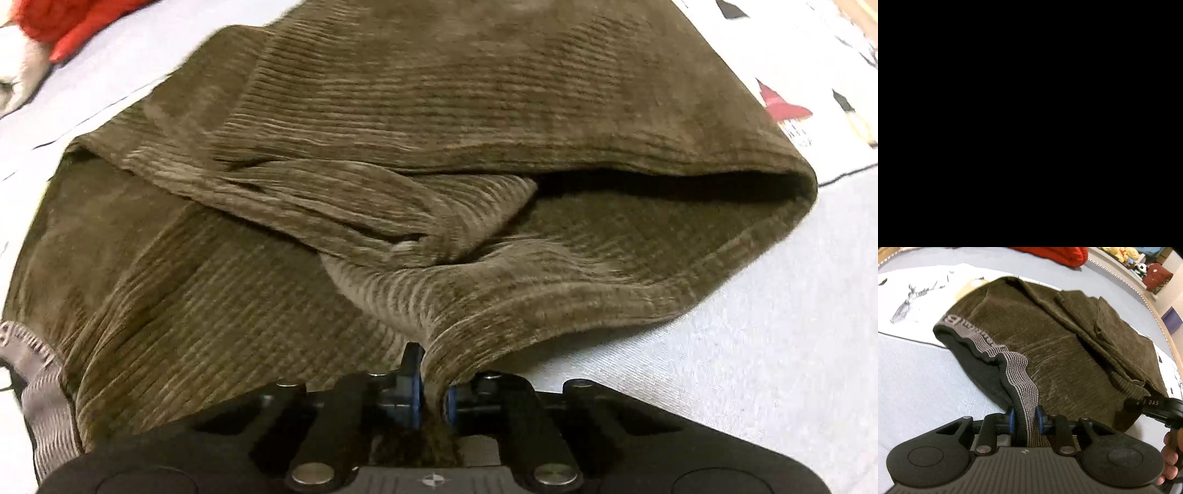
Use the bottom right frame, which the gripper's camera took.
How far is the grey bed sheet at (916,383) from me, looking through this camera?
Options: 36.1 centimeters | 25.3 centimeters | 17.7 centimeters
17.7 centimeters

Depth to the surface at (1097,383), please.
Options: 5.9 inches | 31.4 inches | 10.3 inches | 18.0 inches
10.3 inches

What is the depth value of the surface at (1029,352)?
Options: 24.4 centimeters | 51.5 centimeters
24.4 centimeters

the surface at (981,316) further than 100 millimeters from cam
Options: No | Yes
Yes

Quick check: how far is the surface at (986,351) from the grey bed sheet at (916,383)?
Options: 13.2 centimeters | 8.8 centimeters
13.2 centimeters

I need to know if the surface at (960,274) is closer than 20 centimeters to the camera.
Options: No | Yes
No

